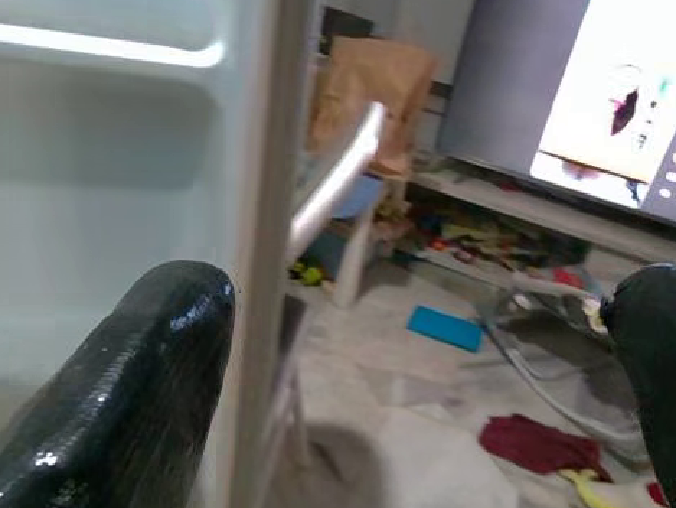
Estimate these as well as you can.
- camera proximity pixel (594, 505) vs pixel (288, 16): pixel (288, 16)
- more remote of pixel (490, 450) and pixel (265, 36): pixel (490, 450)
- pixel (224, 234) range from camera: 35.5 centimetres
- farther of pixel (584, 484) and pixel (215, 225): pixel (584, 484)
- Euclidean pixel (215, 225)–pixel (265, 36): 11.9 centimetres
- dist pixel (490, 450) to pixel (594, 505): 22.1 centimetres
